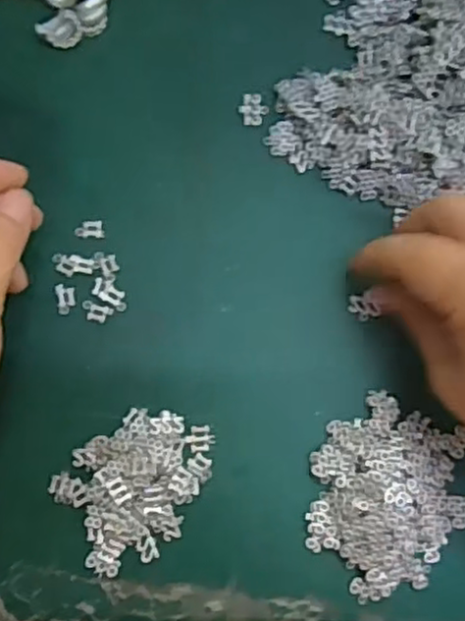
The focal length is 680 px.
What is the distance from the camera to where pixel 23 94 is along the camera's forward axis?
310mm

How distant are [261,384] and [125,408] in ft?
0.20

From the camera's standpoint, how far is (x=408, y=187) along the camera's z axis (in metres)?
0.31

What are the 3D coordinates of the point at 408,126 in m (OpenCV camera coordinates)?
(0.077, -0.080, 0.302)

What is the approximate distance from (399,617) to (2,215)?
0.23 m

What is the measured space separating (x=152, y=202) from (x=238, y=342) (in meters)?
0.07

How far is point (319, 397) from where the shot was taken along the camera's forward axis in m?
0.30

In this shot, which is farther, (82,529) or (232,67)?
(232,67)

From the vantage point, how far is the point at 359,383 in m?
0.30

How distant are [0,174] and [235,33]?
13.0cm

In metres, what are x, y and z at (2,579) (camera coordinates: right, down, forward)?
(-0.097, 0.114, 0.286)

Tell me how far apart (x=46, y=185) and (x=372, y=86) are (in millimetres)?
151

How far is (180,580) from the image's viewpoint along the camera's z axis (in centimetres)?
29.0

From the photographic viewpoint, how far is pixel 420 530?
0.29 m

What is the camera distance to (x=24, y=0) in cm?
31.1

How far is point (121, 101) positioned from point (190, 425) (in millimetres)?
148

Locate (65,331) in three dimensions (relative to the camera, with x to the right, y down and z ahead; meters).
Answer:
(-0.072, 0.010, 0.298)

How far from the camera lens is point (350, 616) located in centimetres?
29.0

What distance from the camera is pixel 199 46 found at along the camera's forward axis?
1.037 ft
